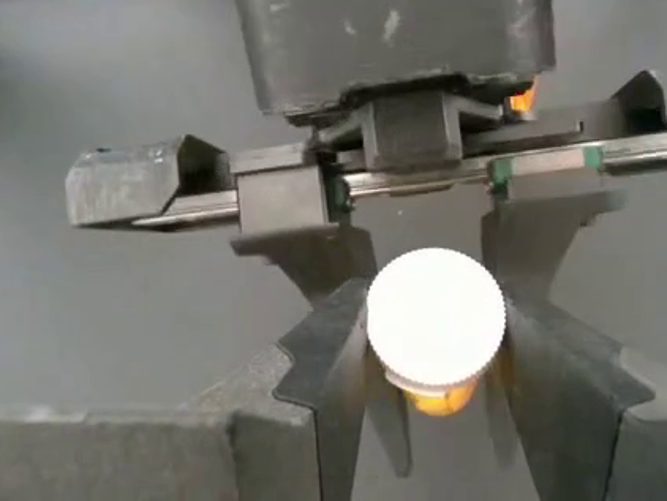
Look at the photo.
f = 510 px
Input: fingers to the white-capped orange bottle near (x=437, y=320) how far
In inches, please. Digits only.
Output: 0.6
